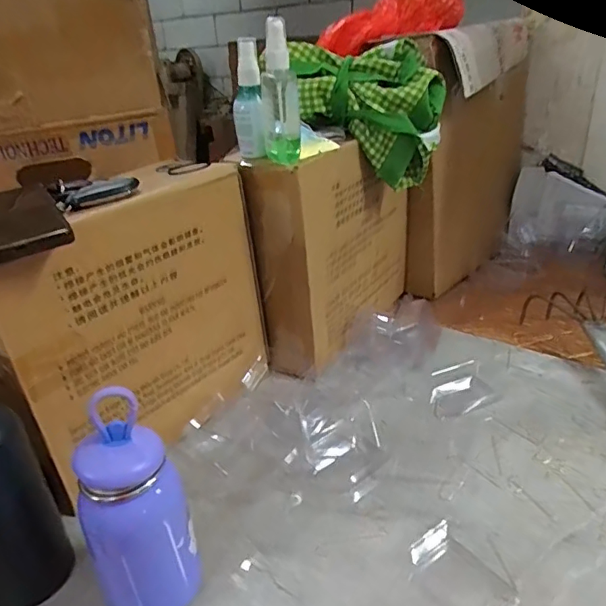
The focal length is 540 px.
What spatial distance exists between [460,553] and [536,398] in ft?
0.794

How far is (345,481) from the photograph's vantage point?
53.3cm

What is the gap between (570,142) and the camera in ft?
3.212

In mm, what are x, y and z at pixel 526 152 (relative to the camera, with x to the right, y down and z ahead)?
(427, -287, 1031)

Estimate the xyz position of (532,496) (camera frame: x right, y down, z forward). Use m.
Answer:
(0.213, 0.180, 0.501)

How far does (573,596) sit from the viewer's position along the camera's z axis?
0.413 metres

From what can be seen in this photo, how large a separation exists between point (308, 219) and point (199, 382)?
0.222 meters

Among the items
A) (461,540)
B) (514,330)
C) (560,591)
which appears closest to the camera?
(560,591)

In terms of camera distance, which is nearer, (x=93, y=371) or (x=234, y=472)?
(x=93, y=371)

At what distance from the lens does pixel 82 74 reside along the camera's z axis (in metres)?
0.682

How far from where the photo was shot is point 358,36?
75.8 cm

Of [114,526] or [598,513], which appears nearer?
[114,526]

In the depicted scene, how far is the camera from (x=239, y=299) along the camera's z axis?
2.058 feet

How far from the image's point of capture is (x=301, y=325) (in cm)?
65.9

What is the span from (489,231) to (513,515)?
59.6 centimetres

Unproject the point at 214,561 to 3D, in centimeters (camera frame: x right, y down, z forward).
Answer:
(-7.6, 22.2, 46.3)

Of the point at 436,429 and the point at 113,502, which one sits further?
the point at 436,429

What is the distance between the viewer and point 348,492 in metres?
0.521

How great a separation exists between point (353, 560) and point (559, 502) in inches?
7.76

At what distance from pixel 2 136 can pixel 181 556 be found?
1.759 ft

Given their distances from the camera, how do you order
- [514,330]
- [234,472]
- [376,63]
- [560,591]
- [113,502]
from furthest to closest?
[514,330], [376,63], [234,472], [560,591], [113,502]

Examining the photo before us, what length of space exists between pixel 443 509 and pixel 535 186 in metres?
0.690

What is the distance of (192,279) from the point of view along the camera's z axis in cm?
56.7
